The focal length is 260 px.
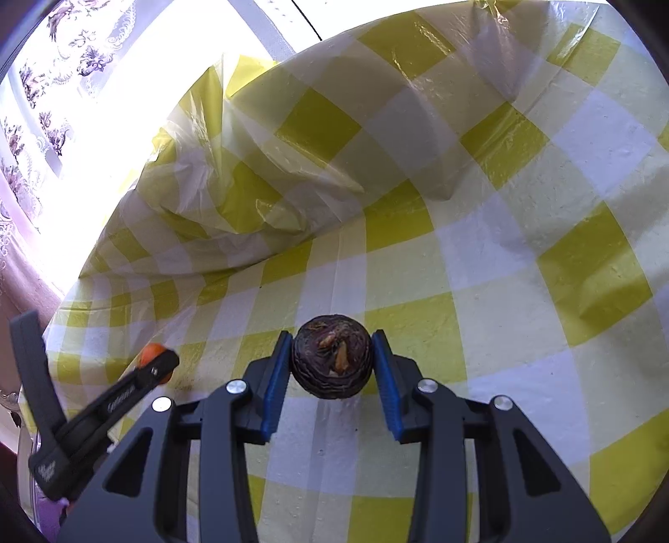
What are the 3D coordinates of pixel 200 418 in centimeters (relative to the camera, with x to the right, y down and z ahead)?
(-4.3, 4.6, 6.5)

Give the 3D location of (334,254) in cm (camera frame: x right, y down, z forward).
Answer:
(0.1, -1.8, 22.2)

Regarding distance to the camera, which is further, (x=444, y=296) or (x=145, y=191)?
(x=145, y=191)

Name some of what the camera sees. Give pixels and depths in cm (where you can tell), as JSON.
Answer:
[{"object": "orange", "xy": [149, 354], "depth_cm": 17.7}, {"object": "patterned curtain", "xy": [54, 84]}]

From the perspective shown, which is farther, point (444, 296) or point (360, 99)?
point (360, 99)

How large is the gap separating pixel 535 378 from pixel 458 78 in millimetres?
201

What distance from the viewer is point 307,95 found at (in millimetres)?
171

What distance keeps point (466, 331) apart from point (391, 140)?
15.2cm

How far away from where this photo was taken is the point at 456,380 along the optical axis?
0.353ft

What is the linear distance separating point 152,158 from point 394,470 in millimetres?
325

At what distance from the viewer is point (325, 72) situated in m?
0.156

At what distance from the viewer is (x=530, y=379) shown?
0.283 ft

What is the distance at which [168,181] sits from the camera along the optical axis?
0.208 m

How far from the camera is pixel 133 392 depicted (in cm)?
11.4

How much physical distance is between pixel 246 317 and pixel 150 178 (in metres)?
0.180

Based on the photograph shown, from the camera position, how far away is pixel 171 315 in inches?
12.47

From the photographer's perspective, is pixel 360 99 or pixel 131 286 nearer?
pixel 360 99

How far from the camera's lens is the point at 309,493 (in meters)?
0.098
